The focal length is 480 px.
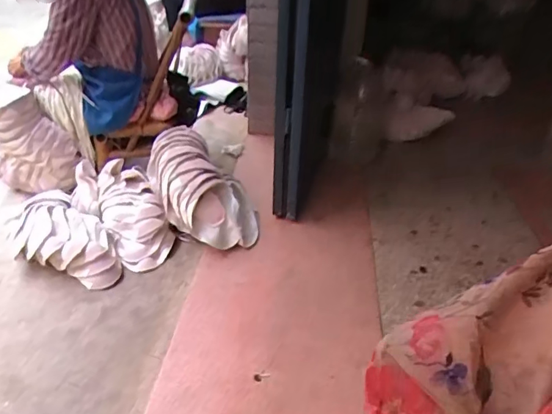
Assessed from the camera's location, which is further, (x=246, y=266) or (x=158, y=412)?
(x=246, y=266)

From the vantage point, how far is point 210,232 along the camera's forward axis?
1.45 metres

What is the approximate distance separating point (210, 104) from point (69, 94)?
3.742ft

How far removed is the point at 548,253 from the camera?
254mm

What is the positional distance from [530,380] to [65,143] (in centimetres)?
170.6

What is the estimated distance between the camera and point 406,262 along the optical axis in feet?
4.78

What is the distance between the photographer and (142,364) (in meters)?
1.15

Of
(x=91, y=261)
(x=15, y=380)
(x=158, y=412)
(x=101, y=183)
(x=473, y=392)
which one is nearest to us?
(x=473, y=392)

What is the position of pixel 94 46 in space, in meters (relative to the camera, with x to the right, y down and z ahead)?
(-0.600, -0.531, 1.600)

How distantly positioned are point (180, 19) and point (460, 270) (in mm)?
1188

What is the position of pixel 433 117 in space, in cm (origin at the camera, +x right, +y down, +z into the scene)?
(72.6, -41.1, 222.1)

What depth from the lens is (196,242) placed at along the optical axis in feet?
4.87

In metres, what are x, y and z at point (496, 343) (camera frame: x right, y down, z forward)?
(0.118, 0.073, 0.260)

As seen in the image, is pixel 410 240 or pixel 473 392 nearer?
pixel 473 392

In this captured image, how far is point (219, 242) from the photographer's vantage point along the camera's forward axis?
1.48m

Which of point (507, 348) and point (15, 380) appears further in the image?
point (15, 380)

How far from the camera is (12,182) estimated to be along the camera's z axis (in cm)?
178.7

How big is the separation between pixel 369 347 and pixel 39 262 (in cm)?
97.7

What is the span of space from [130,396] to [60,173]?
0.96m

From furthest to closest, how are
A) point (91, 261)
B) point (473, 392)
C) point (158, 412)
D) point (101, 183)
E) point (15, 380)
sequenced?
point (101, 183) → point (91, 261) → point (15, 380) → point (158, 412) → point (473, 392)

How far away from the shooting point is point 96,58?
1571mm

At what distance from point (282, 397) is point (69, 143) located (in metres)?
1.17

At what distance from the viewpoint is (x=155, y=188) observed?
150.4cm
